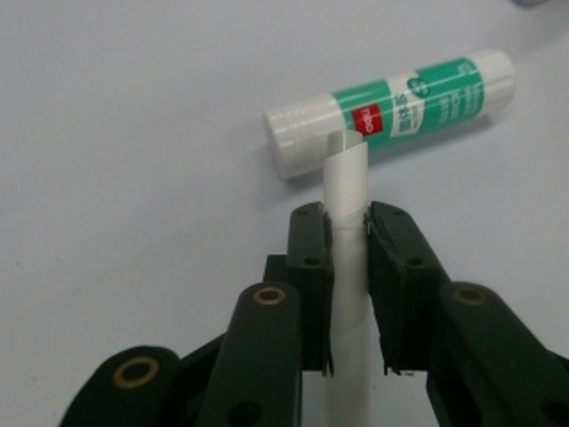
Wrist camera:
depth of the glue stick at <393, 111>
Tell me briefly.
Along the camera's viewing axis, the glue stick at <393, 111> is 0.14 meters out.
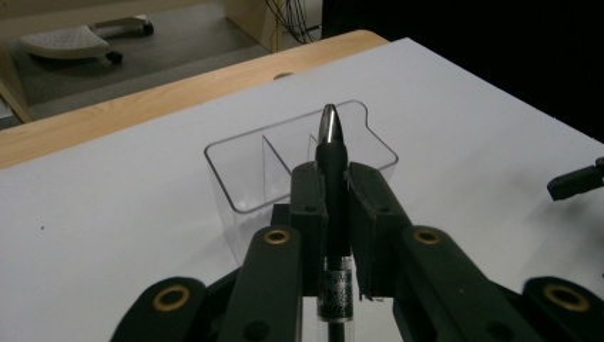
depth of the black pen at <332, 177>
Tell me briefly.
Along the camera's viewing axis, the black pen at <332, 177> is 0.09 meters out.
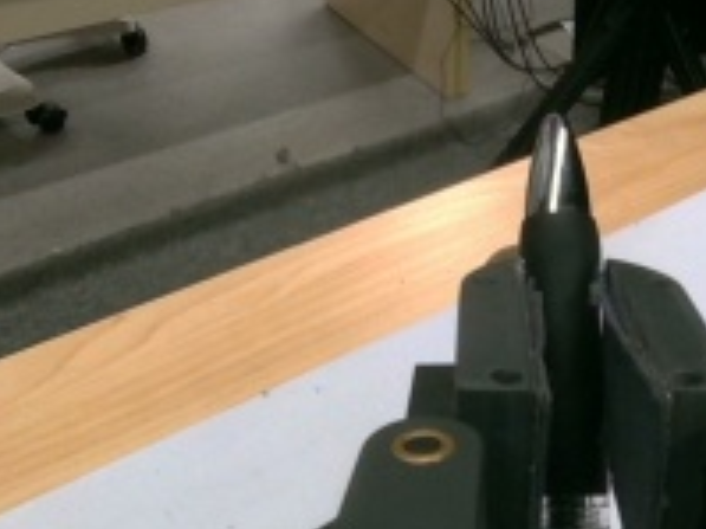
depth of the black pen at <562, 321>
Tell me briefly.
Along the camera's viewing axis, the black pen at <562, 321> is 0.09 meters out.
